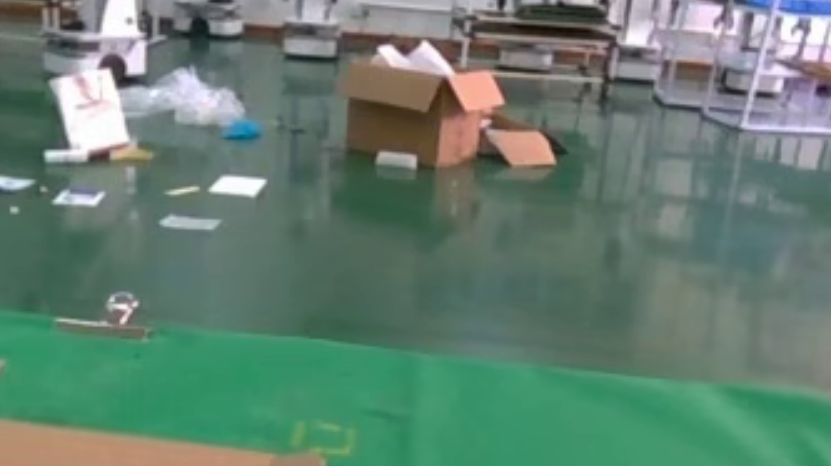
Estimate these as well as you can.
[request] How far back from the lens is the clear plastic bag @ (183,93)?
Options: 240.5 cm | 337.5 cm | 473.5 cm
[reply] 473.5 cm
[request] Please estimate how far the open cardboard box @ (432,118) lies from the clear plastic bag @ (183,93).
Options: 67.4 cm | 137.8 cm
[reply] 137.8 cm
